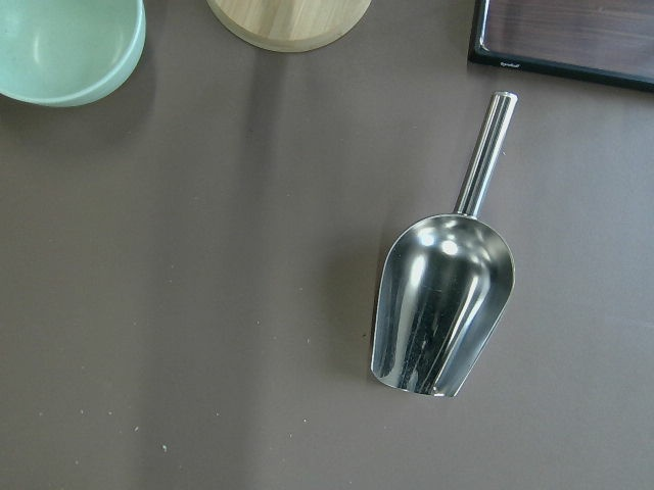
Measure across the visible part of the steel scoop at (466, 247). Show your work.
True size ~ 8.0 cm
Opposite edges: (416, 222), (513, 270)
Size in pixels = sqrt((513 - 416)**2 + (270 - 222)**2) = 108 px
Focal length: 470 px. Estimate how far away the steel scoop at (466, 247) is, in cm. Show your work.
Distance = focal length * true size / size in pixels = 470 * 8.0 / 108 = 34.8 cm
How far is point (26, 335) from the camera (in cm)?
37.8
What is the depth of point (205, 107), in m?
0.391
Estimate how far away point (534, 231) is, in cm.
39.4
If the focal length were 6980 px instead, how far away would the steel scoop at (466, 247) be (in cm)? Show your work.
Distance = focal length * true size / size in pixels = 6980 * 8.0 / 108 = 517.0 cm
